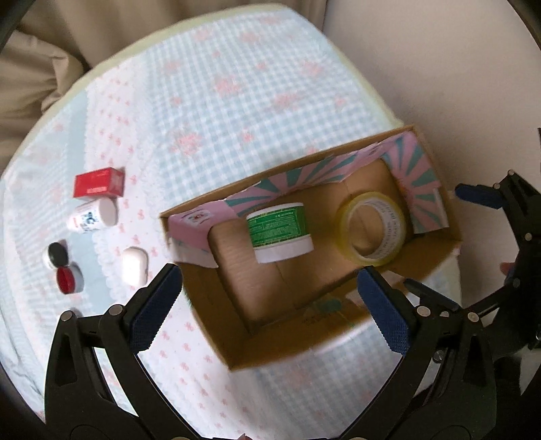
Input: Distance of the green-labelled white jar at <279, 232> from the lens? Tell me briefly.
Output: Roughly 0.177 m from the viewpoint.
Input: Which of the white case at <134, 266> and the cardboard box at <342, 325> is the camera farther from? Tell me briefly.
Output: I'd go with the white case.
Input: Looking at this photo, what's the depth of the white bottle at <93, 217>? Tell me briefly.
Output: Roughly 0.207 m.
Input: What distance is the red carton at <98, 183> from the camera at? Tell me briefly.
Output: 0.207 m or so.
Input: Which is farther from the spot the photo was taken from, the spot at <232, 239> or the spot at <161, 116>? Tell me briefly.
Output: Probably the spot at <161, 116>.
